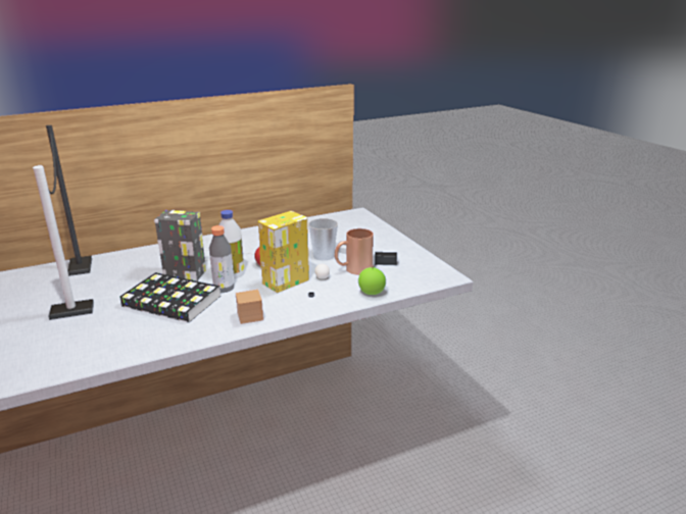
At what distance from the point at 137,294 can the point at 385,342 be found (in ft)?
4.324

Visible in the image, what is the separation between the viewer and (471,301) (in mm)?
2771

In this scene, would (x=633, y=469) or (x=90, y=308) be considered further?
(x=633, y=469)

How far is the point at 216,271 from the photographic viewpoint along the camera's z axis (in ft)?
4.588

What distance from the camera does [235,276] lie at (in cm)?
149.1

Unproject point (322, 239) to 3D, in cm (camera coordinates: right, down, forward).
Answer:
(-5.7, -4.9, 155.4)

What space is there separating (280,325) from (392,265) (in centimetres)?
41.3

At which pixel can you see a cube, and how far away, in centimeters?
[249,306], 128.0 centimeters

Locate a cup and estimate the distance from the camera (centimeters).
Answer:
(323, 238), 155.2 centimeters

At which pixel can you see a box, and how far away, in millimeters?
[284,251], 1392 millimeters

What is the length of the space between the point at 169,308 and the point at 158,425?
86.1 centimetres

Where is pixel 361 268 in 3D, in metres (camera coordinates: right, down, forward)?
(0.049, 0.031, 1.504)

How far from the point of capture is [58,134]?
61.19 inches

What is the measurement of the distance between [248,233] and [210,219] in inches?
6.58

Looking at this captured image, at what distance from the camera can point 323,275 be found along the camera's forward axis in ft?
4.830

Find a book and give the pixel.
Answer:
(170, 297)

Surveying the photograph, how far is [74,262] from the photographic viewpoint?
5.075 ft

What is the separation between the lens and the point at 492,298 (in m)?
2.798

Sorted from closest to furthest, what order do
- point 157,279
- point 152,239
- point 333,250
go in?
1. point 157,279
2. point 333,250
3. point 152,239

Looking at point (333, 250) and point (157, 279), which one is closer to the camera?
point (157, 279)

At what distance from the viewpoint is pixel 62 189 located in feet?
4.737
